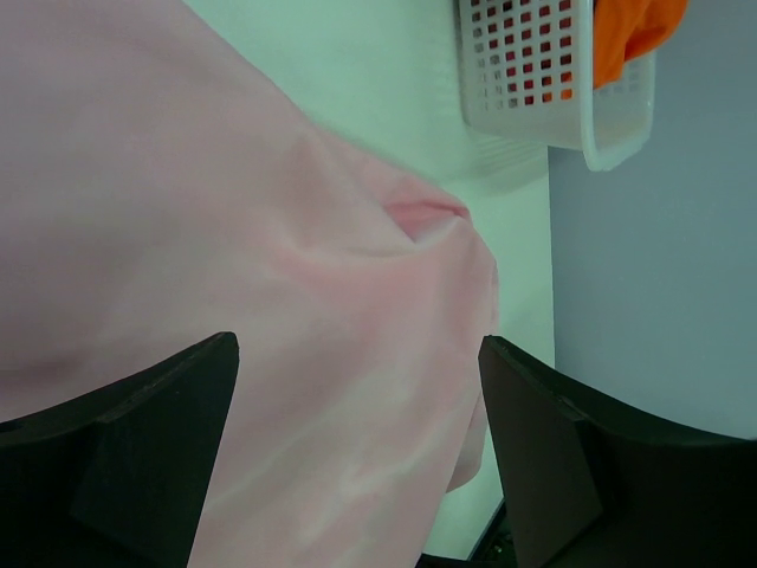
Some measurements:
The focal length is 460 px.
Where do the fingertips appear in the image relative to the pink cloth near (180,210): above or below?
below
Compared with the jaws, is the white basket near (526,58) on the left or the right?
right
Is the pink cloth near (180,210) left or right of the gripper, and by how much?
left: 7.3 cm
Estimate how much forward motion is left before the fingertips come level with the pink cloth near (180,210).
about 6.1 cm
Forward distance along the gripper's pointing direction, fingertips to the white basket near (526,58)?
about 23.8 cm
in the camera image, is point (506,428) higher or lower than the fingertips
lower
